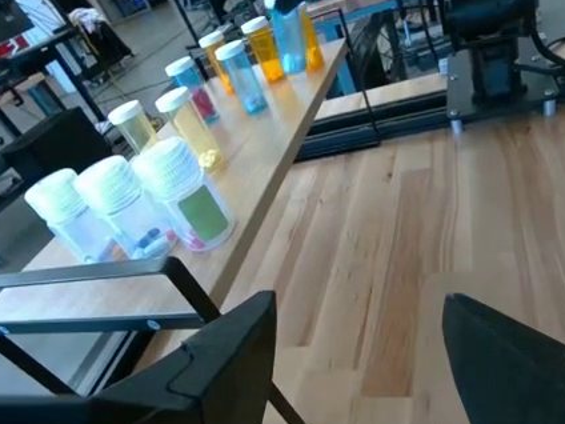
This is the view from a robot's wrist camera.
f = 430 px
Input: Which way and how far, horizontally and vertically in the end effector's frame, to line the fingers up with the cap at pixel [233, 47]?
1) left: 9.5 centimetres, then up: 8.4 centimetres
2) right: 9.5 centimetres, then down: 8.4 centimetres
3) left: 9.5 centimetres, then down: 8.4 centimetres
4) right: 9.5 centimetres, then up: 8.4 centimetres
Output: 1
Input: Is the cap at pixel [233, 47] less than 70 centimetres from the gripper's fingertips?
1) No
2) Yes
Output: 2
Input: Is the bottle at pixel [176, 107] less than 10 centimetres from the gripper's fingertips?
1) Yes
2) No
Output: 2
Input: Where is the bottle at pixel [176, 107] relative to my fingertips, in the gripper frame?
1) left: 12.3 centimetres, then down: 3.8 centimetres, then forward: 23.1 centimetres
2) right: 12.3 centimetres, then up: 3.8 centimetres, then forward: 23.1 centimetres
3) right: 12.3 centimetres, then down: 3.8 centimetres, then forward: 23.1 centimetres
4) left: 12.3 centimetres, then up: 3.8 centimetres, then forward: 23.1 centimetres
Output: 4
